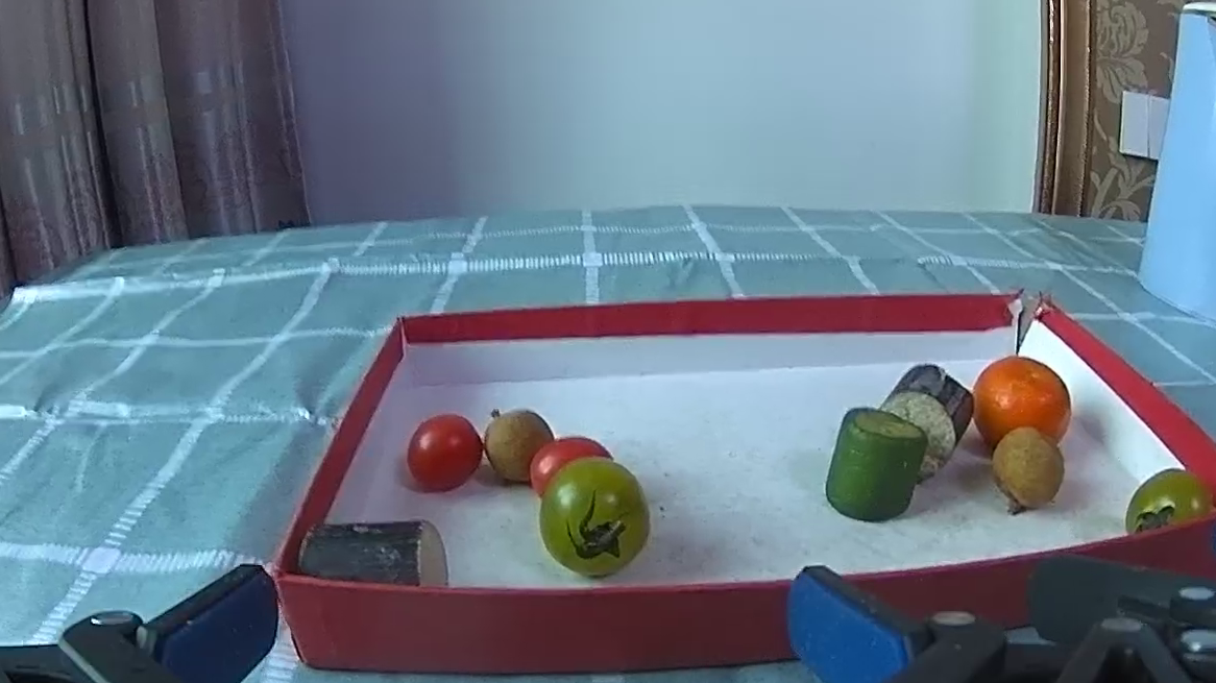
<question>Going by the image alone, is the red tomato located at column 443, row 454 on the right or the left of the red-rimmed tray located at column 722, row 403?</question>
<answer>left</answer>
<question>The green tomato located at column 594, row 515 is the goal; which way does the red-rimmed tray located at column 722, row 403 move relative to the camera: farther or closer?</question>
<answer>closer</answer>
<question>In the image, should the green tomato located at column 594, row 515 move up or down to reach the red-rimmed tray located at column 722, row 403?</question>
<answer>up</answer>
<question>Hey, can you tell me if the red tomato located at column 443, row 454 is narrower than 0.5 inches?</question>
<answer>nope</answer>
